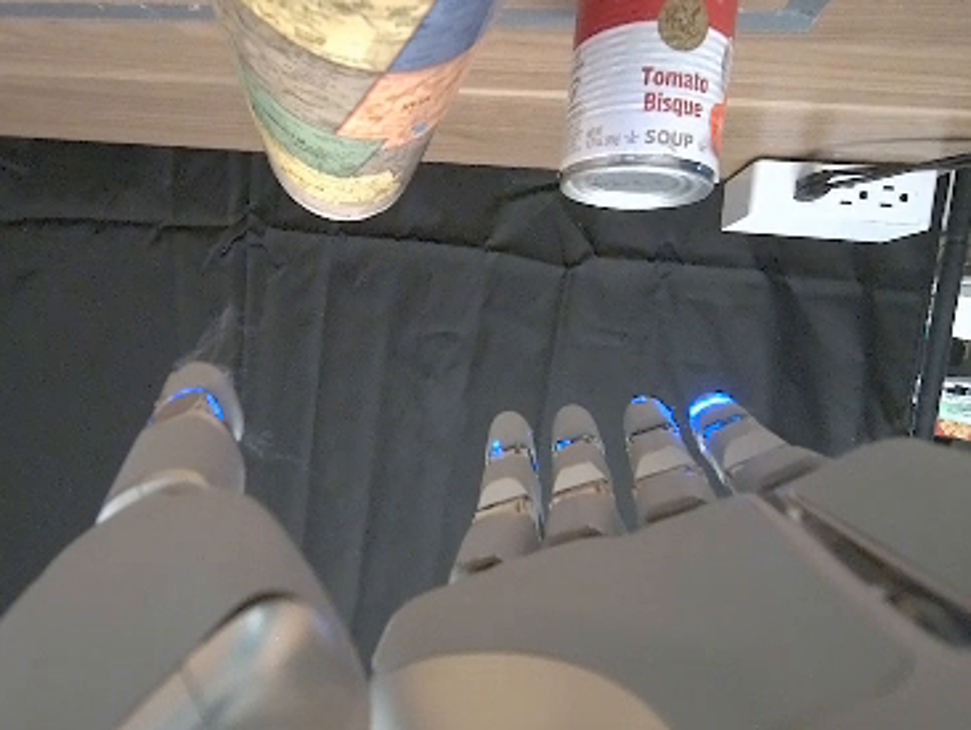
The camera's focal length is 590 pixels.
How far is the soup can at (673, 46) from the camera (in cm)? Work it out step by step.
Actual size ≈ 6.1 cm
Edge pixels: (577, 35), (733, 54)
Apparent size = sqrt((733 - 577)^2 + (54 - 35)^2) = 157 px
Depth = focal length * actual size / apparent size = 590 * 6.1 / 157 = 22.9 cm
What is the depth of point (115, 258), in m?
0.787
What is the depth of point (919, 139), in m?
0.424
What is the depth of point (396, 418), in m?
0.750
